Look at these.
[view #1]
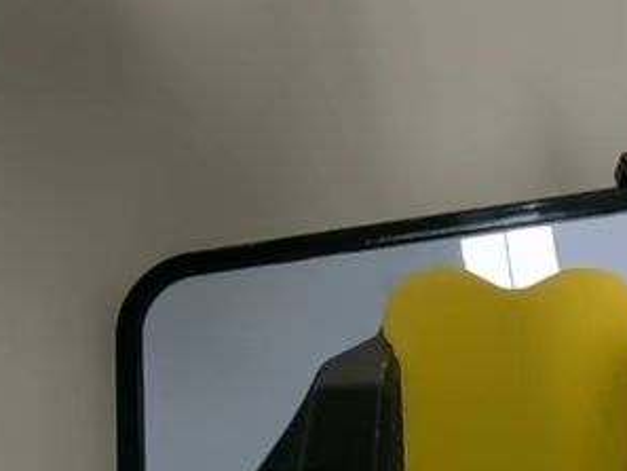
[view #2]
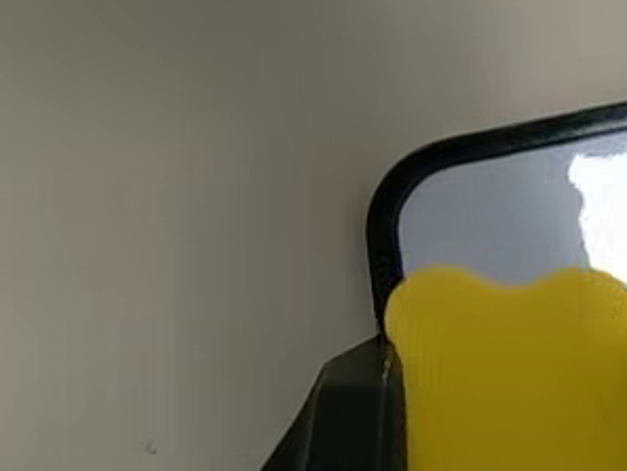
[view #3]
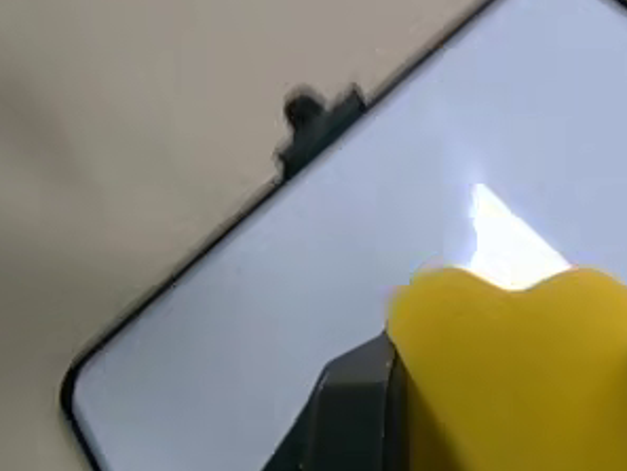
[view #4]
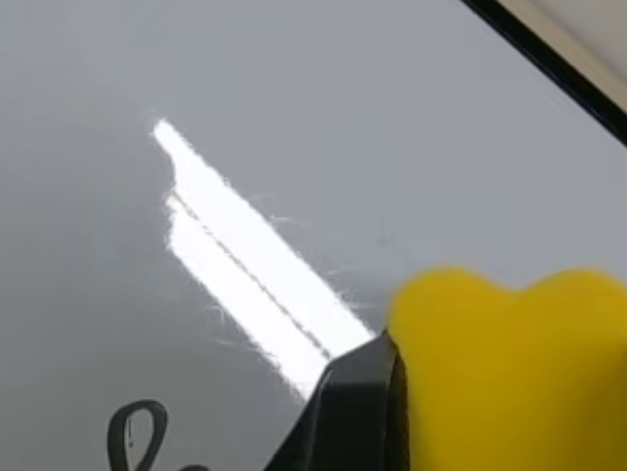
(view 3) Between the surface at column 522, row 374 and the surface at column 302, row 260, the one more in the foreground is the surface at column 522, row 374.
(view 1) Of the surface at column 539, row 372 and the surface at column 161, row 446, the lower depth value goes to the surface at column 539, row 372.
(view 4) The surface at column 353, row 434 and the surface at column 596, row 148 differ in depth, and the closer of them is the surface at column 353, row 434.
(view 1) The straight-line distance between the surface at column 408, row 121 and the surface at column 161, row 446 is 11 centimetres.
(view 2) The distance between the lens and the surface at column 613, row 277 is 10 centimetres.
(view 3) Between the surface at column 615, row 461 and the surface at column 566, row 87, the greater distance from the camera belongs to the surface at column 566, row 87.
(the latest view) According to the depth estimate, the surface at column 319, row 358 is 12 centimetres from the camera.
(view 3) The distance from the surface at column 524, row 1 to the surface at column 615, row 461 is 17 centimetres.
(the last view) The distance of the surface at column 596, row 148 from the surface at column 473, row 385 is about 5 centimetres.
